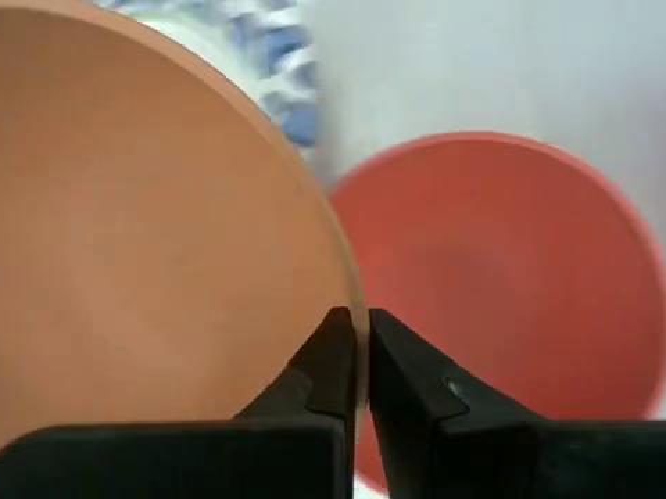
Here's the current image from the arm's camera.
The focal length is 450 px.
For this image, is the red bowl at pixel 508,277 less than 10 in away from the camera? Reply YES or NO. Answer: YES
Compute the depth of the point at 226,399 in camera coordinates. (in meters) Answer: ~0.132 m
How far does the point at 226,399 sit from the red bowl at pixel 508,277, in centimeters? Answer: ~14.8 cm
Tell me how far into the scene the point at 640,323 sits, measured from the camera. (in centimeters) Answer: ~18.3 cm
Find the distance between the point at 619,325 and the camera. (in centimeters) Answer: ~19.0 cm
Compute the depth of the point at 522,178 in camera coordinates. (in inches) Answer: ~7.4 in
